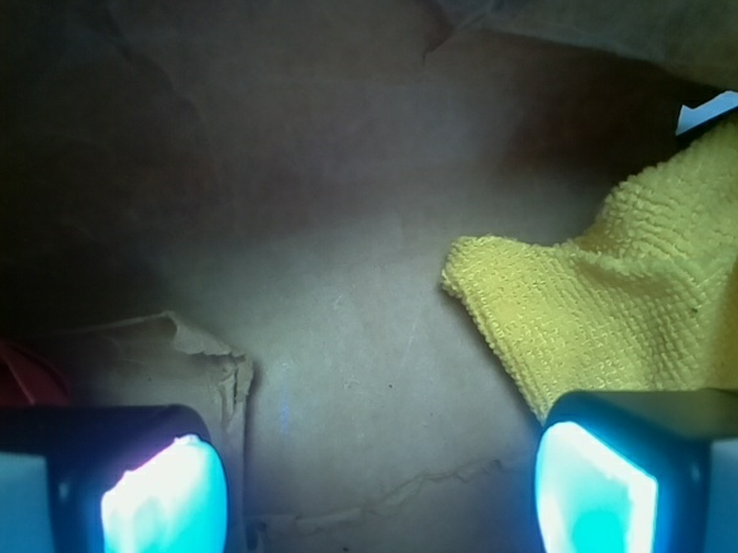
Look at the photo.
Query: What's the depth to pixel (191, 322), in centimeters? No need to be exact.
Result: 11 cm
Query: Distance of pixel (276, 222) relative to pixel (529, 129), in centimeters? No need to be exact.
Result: 8 cm
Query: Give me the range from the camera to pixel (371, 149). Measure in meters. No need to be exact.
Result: 0.11 m
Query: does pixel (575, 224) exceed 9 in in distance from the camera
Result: no
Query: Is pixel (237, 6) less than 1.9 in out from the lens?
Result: no
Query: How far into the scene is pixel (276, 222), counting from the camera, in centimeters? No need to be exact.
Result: 11 cm
